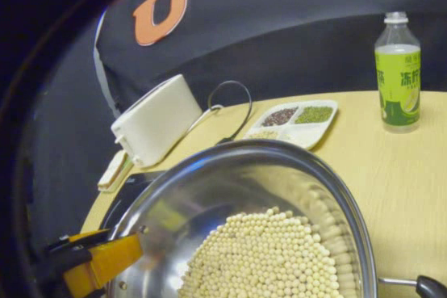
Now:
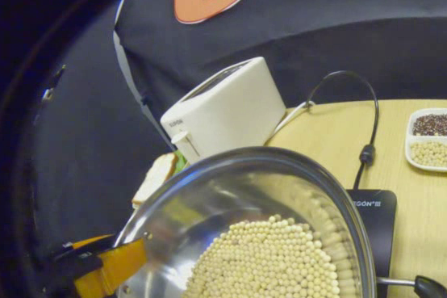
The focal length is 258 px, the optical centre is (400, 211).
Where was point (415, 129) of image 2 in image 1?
[263, 122]
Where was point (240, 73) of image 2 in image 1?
[161, 90]
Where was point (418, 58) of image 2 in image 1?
[297, 61]
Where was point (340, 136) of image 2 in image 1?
[224, 132]
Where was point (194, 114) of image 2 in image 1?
[127, 123]
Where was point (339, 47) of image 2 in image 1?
[240, 59]
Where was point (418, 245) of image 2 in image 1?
hidden
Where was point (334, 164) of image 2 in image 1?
hidden
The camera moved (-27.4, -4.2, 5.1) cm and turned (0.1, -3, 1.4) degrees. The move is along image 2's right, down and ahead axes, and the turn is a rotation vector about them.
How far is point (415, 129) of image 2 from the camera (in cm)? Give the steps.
In image 1: (263, 122)
Lens distortion: too large to triangulate
Depth by eye: about 38.7 cm
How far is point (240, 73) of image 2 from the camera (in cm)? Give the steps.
In image 1: (161, 90)
Lens distortion: too large to triangulate
Depth by eye: about 30.6 cm
